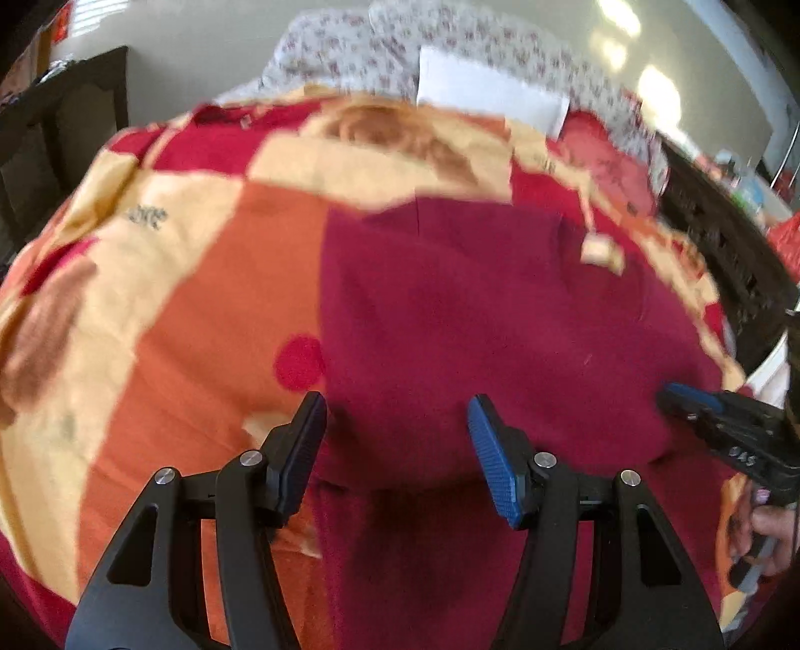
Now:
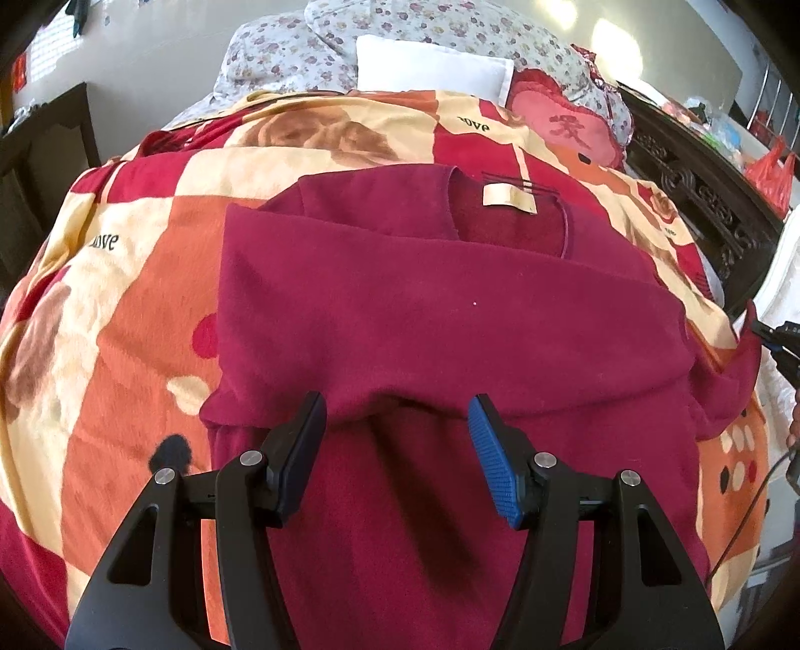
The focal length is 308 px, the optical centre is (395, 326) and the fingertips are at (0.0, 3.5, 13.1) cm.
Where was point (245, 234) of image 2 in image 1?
[355, 246]
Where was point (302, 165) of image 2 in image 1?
[409, 176]
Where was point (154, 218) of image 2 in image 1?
[216, 200]
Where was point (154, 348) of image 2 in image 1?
[219, 368]
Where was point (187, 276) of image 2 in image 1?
[265, 282]
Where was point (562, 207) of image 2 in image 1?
[640, 271]
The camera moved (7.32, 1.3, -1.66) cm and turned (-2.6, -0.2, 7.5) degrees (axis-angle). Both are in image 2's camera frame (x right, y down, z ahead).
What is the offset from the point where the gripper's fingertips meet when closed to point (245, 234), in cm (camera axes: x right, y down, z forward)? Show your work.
Match in image 1: (355, 246)
Lens distortion: too large to triangulate
Depth by eye ≈ 18.5 cm
Right of the camera ≈ -10.2 cm
Down from the camera ≈ -6.2 cm
From the fingertips = (right, down, depth) − fingertips = (-10.2, -6.2, 18.5) − (0.0, 3.5, 13.1) = (-10.2, -9.7, 5.4) cm
If I closed now, would that point be between the fingertips? no
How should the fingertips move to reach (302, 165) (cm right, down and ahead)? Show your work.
Match in image 1: (409, 176)
Lens distortion: too large to triangulate
Depth by eye ≈ 22.6 cm
Right of the camera ≈ -7.8 cm
Down from the camera ≈ -13.6 cm
From the fingertips = (right, down, depth) − fingertips = (-7.8, -13.6, 22.6) − (0.0, 3.5, 13.1) = (-7.8, -17.1, 9.5) cm
If I closed now, would that point be between the fingertips? no
